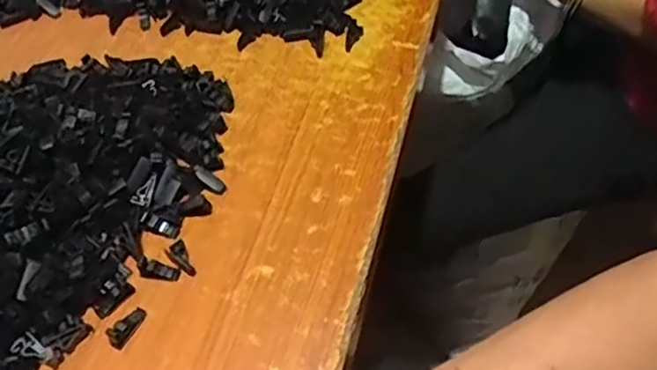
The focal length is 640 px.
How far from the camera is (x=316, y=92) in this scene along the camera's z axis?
1.866 feet

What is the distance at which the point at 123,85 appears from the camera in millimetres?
573

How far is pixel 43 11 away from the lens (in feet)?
2.26

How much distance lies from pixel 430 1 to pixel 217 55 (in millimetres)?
218

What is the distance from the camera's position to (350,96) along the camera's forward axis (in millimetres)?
562

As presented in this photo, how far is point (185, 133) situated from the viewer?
542 mm

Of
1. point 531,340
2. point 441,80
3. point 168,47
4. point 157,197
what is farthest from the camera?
point 441,80

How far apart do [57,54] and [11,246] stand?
0.27m

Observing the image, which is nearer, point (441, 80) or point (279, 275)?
point (279, 275)

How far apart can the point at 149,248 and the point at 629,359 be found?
13.29 inches

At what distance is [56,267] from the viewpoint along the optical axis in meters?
0.45

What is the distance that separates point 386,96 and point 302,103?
74 millimetres

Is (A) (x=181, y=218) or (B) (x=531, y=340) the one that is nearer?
(B) (x=531, y=340)

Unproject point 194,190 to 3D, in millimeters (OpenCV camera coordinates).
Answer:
(-108, 5, 509)

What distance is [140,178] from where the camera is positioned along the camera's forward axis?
0.51 metres

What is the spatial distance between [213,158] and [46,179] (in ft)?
0.42

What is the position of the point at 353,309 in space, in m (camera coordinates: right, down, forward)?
(0.017, 0.085, 0.435)

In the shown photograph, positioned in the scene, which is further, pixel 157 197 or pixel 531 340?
pixel 157 197

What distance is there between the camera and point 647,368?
31.1cm

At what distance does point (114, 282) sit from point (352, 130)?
0.22 m

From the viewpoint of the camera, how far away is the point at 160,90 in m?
0.56

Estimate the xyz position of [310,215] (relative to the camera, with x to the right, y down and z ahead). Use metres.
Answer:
(-0.014, 0.023, 0.488)

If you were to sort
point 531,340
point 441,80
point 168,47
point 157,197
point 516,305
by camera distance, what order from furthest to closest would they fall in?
point 516,305
point 441,80
point 168,47
point 157,197
point 531,340
